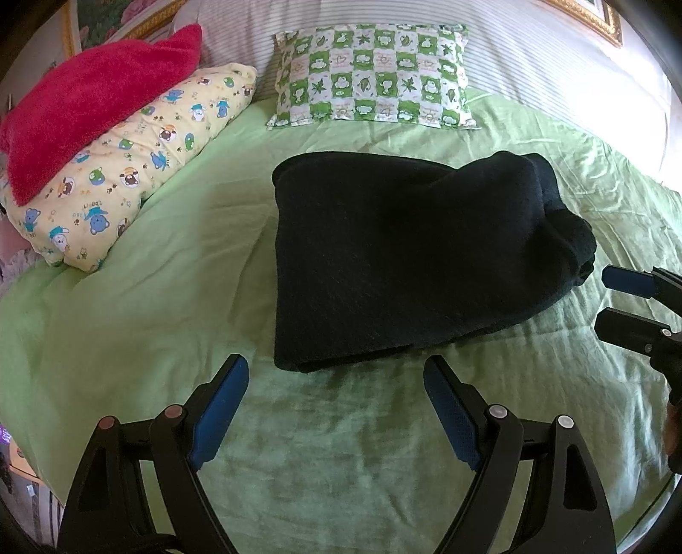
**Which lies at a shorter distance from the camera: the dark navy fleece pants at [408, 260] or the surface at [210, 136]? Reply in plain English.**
The dark navy fleece pants at [408, 260], by the look of it.

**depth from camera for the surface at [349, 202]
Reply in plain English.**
It's roughly 153 mm from the lens.

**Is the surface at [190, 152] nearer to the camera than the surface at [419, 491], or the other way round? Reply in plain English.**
I'd say the surface at [419, 491].

